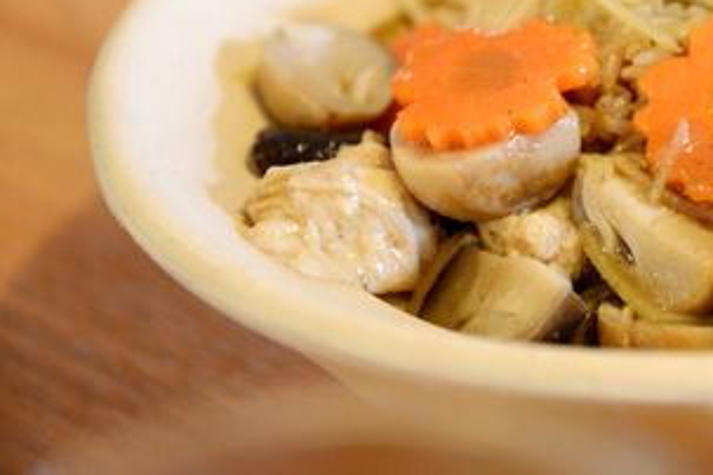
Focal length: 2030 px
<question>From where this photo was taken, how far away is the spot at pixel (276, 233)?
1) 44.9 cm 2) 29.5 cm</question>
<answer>2) 29.5 cm</answer>
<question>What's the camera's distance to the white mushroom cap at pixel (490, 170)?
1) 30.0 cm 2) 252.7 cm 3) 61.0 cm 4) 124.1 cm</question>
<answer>1) 30.0 cm</answer>
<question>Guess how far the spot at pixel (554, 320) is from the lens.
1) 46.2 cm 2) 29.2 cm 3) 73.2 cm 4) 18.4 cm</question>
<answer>2) 29.2 cm</answer>
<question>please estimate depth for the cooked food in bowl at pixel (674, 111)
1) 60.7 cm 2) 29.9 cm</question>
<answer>2) 29.9 cm</answer>
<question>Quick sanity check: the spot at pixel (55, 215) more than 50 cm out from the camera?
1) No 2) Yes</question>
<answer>1) No</answer>
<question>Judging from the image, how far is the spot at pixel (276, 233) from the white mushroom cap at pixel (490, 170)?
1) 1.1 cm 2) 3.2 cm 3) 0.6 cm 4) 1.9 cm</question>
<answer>2) 3.2 cm</answer>
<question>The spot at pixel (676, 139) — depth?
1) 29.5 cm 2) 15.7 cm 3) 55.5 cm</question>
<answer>1) 29.5 cm</answer>
